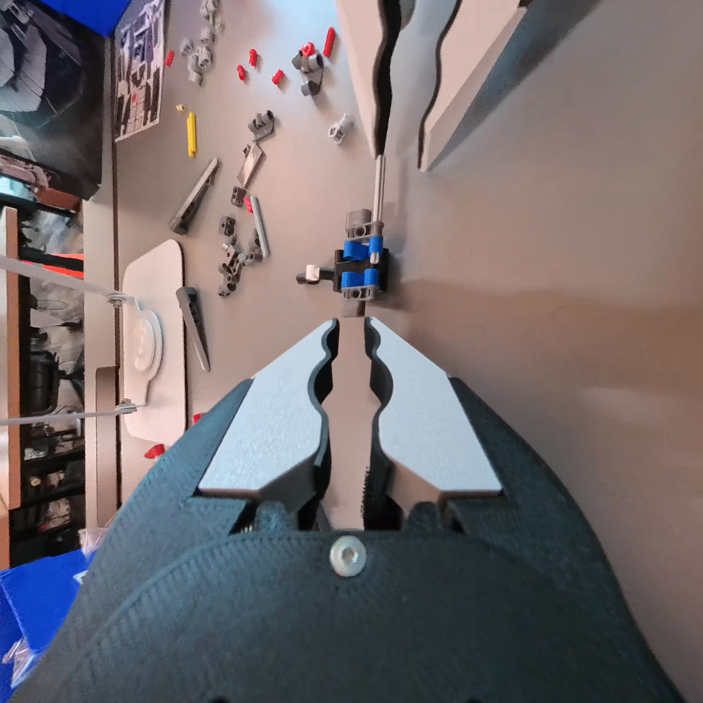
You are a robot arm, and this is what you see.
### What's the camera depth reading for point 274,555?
About 4.9 cm.

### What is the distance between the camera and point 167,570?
Depth: 4.8 cm.

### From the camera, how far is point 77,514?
329.7 cm, roughly.

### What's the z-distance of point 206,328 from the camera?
That's 28.8 cm.

